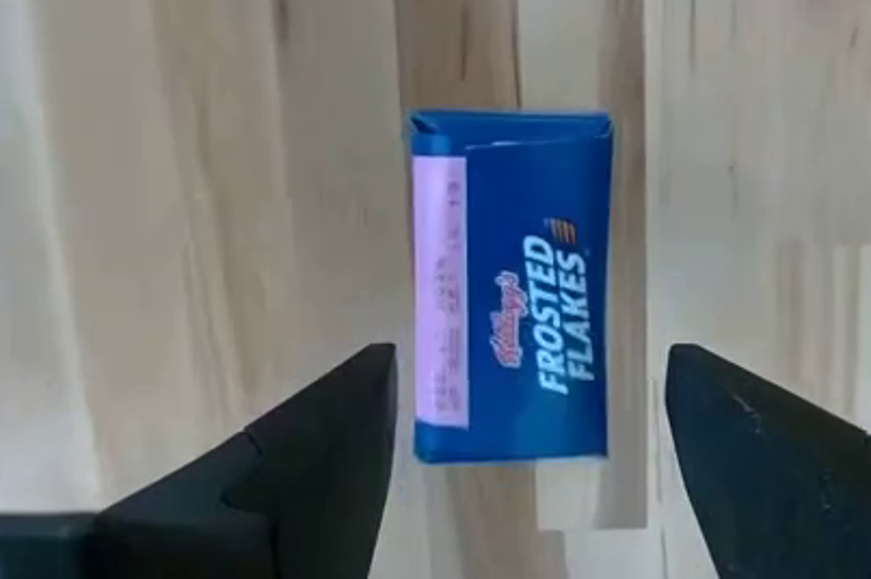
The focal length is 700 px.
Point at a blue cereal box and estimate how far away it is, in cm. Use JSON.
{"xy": [508, 167], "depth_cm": 13.2}
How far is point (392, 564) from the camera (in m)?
0.29
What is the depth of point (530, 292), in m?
0.14
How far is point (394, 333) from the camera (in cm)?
27.1
